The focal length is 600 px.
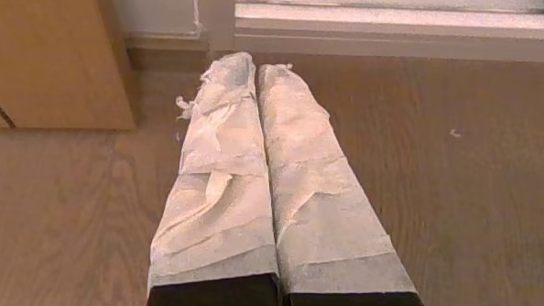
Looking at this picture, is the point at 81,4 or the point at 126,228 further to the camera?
the point at 126,228

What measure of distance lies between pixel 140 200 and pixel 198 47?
210mm

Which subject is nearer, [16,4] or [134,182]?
[16,4]

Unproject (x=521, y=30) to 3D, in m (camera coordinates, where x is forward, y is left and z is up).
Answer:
(0.787, -0.312, 0.157)

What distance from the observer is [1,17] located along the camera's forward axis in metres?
0.48

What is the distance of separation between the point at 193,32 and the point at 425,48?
0.31m

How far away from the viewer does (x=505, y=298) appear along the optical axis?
2.387ft

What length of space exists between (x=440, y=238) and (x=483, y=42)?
0.26m

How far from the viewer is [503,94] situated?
2.696 ft

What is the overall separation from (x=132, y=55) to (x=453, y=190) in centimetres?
43.8

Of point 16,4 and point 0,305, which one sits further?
point 0,305

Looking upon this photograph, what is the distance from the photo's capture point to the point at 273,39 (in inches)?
30.98

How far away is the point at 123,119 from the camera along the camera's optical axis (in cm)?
70.8

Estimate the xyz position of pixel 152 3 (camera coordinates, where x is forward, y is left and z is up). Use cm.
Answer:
(67.4, 14.0, 17.5)

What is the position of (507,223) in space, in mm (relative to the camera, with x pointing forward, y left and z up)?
(760, -277, -81)

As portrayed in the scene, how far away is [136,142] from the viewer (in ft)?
2.45

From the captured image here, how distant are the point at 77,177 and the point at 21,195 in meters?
0.07

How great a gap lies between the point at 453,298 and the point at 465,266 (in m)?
0.04

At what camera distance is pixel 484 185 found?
77.4cm

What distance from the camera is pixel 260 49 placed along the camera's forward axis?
0.80m

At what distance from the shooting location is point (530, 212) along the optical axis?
76.7 centimetres
